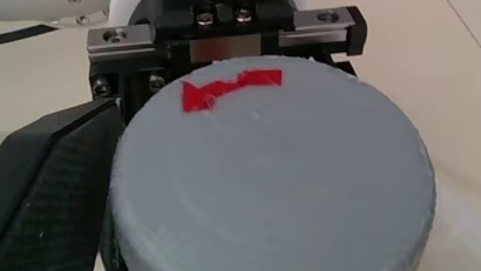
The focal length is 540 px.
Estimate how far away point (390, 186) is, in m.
0.07
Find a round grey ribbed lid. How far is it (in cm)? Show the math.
Location: (272, 208)
Opposite edges: (112, 202), (434, 202)
Apparent size = 434 - 112 = 322 px
Real size ≈ 4.5 cm
Depth = focal length × real size / apparent size = 540 × 4.5 / 322 = 7.5 cm
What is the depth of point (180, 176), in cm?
7.5
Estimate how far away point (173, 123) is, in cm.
8.2
